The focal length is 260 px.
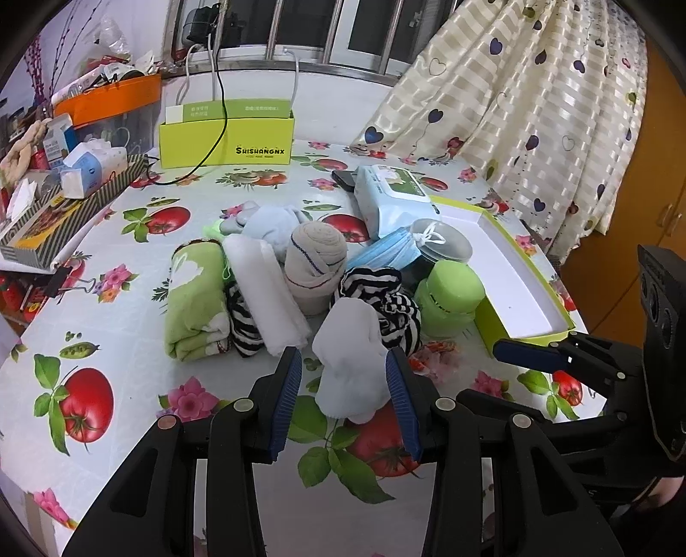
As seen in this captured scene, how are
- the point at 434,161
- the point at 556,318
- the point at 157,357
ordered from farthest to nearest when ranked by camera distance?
the point at 434,161, the point at 556,318, the point at 157,357

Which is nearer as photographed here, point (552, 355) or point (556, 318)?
point (552, 355)

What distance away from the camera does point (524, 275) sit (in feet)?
1.105

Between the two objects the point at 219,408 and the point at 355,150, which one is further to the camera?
the point at 355,150

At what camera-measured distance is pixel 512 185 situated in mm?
715

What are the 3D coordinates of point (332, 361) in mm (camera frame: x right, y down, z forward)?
(-5, 43, 149)

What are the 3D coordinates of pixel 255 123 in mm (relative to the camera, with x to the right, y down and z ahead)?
(-156, -299, 394)

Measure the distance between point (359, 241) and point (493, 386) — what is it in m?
0.225

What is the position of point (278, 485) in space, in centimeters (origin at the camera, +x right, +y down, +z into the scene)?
(-3.9, 12.4, 12.7)

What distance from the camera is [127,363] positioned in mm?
156

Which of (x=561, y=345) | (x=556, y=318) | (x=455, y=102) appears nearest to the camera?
(x=561, y=345)

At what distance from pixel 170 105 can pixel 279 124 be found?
0.378 metres

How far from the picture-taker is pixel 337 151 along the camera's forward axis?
0.591m

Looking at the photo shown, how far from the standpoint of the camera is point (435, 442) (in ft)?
0.211

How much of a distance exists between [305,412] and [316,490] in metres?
0.057

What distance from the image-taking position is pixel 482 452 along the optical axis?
0.062 meters

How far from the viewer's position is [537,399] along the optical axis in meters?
0.197

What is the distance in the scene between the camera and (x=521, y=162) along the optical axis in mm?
653

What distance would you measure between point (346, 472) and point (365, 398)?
0.186 feet

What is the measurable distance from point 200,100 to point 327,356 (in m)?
0.697

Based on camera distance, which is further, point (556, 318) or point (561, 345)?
point (556, 318)

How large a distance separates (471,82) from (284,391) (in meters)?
0.714

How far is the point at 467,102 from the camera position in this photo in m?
0.480
